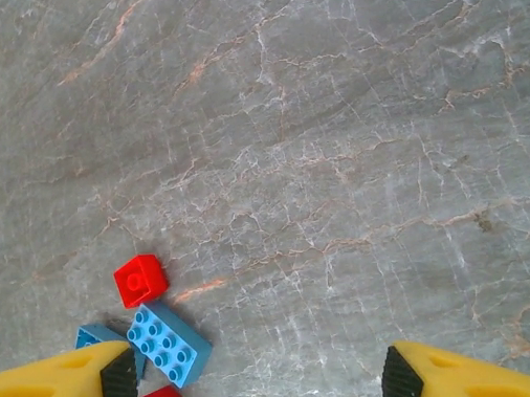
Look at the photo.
1. Estimate how far from the lens the red lego located at [140, 279] is. Answer in a sentence.
The z-distance from the camera to the red lego located at [140, 279] is 31.7 cm.
2. How far forward of the tool tip is the on-edge light blue lego located at [177, 350], along the tool axis? Answer in a sentence.
The axial distance from the jaws to the on-edge light blue lego located at [177, 350] is 15.1 cm.
3. sideways move needed to align with the red lego located at [140, 279]? Answer in a sentence.
The lateral offset of the red lego located at [140, 279] from the gripper fingertips is 9.1 cm left.
4. The on-edge light blue lego located at [177, 350] is to the right of the end effector, true?
No
